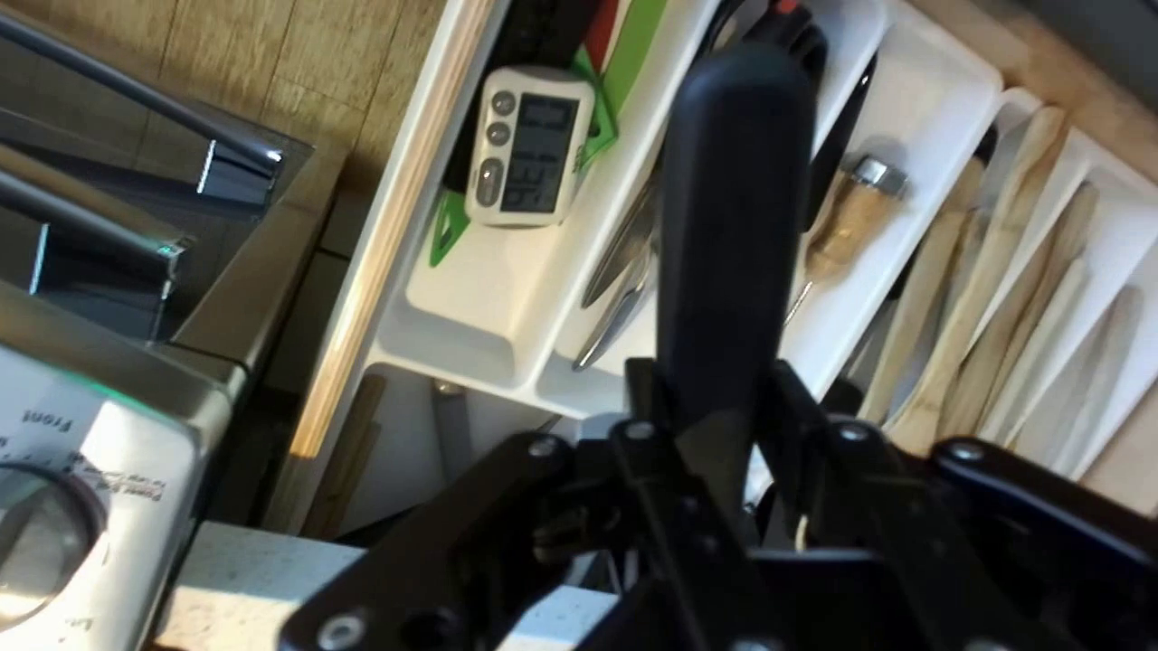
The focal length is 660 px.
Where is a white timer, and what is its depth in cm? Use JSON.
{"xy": [536, 107], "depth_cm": 33.5}
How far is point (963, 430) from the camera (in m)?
0.482
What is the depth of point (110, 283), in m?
0.325
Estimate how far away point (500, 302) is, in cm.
40.3
